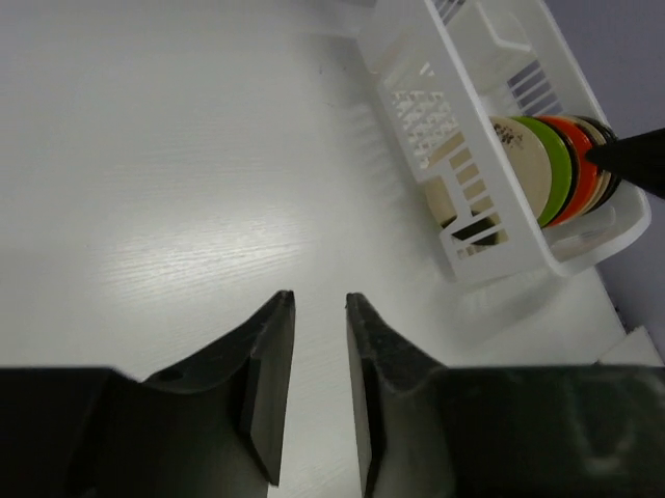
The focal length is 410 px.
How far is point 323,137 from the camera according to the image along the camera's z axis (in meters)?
0.49

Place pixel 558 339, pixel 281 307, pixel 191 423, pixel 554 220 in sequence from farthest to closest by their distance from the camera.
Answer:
pixel 558 339, pixel 554 220, pixel 281 307, pixel 191 423

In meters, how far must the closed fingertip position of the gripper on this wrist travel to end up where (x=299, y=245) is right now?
0.27

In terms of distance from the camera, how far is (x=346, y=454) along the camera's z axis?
14.44 inches

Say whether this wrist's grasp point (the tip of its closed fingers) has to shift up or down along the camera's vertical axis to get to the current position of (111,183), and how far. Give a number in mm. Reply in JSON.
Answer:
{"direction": "up", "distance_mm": 78}

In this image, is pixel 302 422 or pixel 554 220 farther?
pixel 554 220

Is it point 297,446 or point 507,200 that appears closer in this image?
point 297,446

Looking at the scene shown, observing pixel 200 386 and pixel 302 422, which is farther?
pixel 302 422

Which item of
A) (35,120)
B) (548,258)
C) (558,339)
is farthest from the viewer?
(558,339)

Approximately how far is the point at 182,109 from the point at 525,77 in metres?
0.56

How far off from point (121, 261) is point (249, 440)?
29.1 cm

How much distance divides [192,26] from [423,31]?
25.8 cm

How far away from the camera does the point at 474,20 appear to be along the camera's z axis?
24.04 inches

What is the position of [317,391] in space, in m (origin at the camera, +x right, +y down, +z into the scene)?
(-0.017, 0.126, 0.374)

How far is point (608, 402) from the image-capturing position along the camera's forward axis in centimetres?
3.2

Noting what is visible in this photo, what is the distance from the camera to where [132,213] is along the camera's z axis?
0.35m

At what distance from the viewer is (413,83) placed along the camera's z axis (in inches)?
23.30

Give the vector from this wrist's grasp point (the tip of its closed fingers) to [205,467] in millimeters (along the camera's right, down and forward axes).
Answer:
(-15, 17, -86)

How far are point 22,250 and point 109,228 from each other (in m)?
0.06

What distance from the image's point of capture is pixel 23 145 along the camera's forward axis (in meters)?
0.32

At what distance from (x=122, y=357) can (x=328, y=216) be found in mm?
244

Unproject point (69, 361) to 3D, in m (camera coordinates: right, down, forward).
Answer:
(-0.191, 0.077, 0.288)

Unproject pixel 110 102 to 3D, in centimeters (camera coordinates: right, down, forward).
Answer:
(-20.7, -14.1, 37.0)

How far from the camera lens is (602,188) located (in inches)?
20.53

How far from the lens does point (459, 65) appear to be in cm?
42.5

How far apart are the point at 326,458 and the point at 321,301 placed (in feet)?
0.47

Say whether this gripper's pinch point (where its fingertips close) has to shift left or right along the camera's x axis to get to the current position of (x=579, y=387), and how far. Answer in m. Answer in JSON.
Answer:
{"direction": "right", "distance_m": 0.026}
